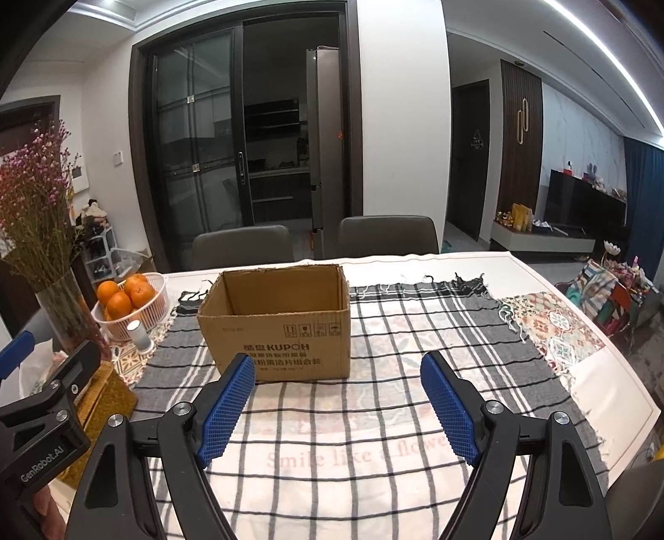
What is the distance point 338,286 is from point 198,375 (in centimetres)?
32.5

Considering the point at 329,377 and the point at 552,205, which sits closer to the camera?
the point at 329,377

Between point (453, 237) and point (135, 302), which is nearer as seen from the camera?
point (135, 302)

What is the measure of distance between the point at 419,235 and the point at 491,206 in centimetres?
230.7

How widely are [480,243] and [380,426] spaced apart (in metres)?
3.101

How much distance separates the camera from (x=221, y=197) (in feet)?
5.227

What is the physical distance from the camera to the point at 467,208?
10.064 feet

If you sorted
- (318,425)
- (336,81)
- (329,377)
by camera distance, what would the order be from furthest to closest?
(336,81) → (329,377) → (318,425)

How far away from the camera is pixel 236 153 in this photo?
1455mm

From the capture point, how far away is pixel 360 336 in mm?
512

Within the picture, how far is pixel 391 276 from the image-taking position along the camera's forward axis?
732 mm

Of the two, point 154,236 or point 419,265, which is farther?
point 154,236

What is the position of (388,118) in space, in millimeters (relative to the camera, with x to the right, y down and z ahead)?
(330, -920, 1339)

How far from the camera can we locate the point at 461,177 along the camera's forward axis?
123.70 inches

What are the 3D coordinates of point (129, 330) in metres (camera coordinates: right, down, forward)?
(-0.449, 0.124, 0.429)

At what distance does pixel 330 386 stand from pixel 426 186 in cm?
150.5

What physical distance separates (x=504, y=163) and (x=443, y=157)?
138.8 centimetres

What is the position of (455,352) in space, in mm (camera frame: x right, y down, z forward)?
(244, 159, 449)

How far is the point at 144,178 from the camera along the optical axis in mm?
1386

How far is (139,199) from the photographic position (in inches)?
55.24

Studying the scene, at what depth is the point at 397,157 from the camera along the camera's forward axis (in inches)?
57.35

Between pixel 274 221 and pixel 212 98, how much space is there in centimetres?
232.9

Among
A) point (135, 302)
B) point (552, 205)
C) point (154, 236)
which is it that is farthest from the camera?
point (552, 205)
